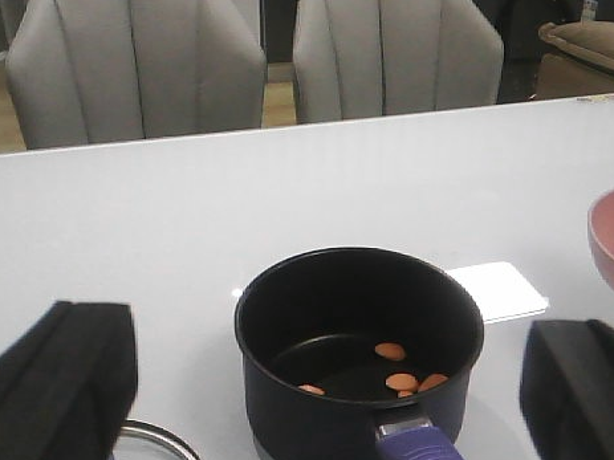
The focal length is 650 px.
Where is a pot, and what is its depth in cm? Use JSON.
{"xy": [313, 317], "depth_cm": 53.0}
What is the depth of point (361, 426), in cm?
37.8
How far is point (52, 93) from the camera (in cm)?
119.1
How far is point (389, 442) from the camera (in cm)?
35.6
